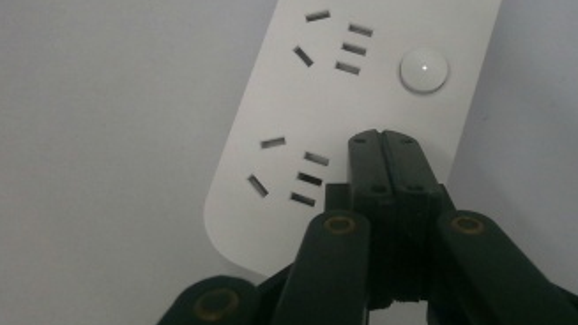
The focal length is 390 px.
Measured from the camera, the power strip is twelve centimetres away.
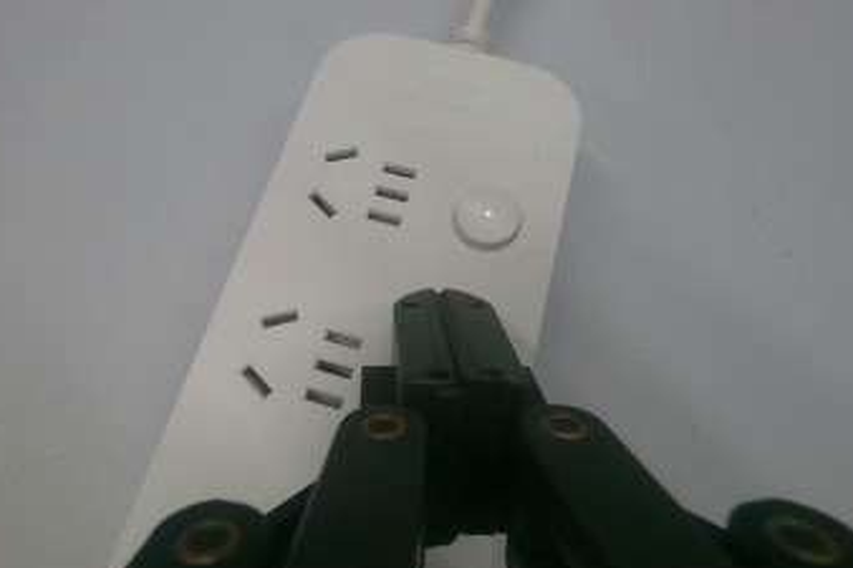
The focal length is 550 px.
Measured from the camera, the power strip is twelve centimetres away.
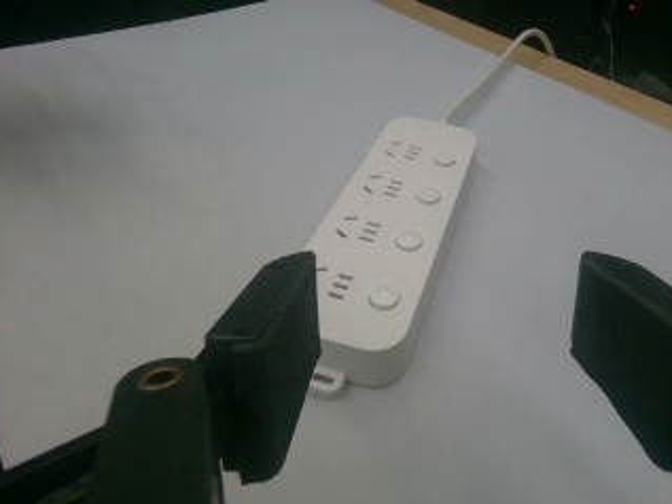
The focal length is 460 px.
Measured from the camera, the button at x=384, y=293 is twenty-two centimetres away.
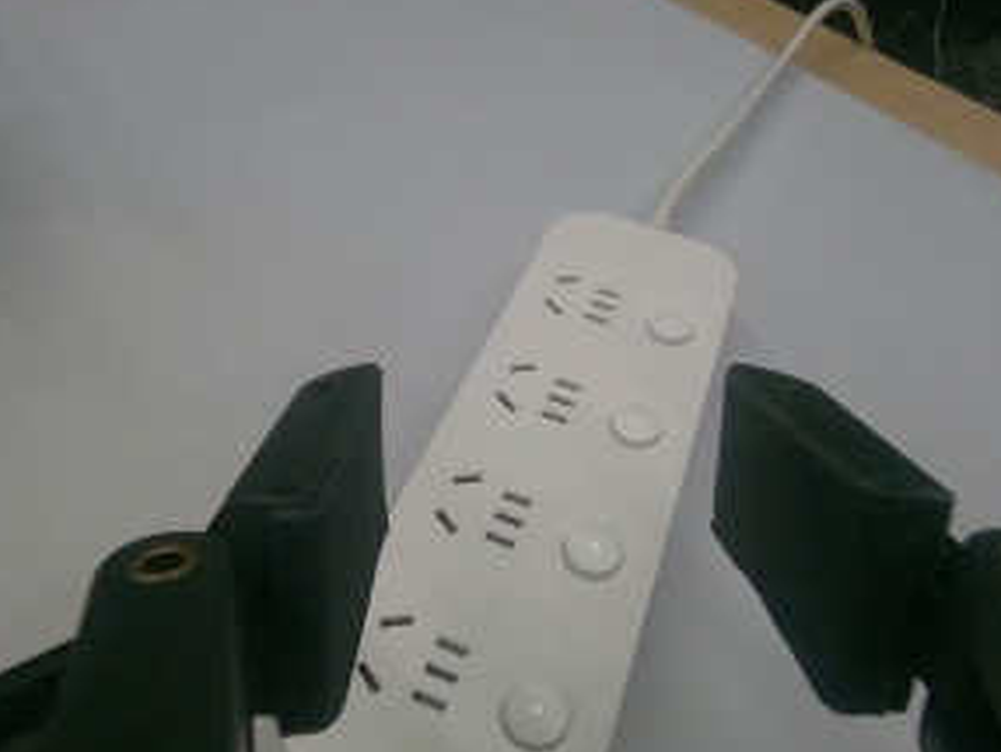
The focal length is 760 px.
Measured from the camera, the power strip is nineteen centimetres away.
